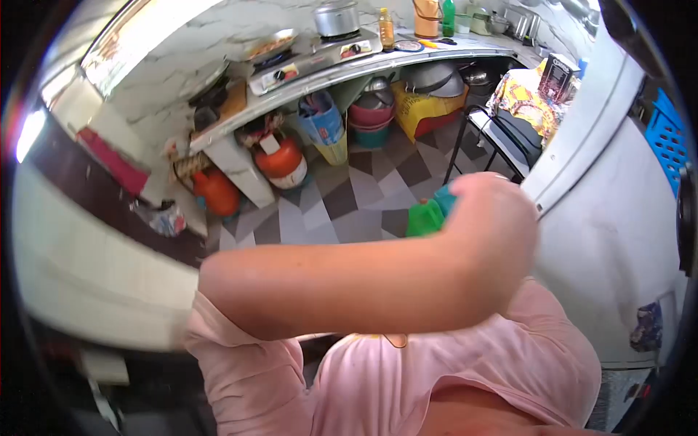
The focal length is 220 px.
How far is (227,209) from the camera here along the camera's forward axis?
61.31 inches

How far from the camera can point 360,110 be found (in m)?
1.397

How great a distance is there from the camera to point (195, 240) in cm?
165.8

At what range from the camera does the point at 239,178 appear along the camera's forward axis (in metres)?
1.339

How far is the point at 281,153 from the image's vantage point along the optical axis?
133.9 cm

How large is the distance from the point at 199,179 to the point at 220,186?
0.174 meters

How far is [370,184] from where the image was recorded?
1.611 metres

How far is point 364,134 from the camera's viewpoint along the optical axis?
158.9cm

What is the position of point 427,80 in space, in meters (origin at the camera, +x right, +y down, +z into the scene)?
(0.521, -1.006, 1.332)

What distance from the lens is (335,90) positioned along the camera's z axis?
1.301 metres

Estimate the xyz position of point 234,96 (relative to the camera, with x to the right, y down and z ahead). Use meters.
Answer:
(-0.702, -0.714, 1.009)

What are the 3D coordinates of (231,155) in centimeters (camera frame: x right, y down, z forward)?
(-76.7, -39.8, 119.9)

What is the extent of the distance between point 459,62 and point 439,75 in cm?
23.2

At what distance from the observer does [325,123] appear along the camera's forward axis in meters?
1.257
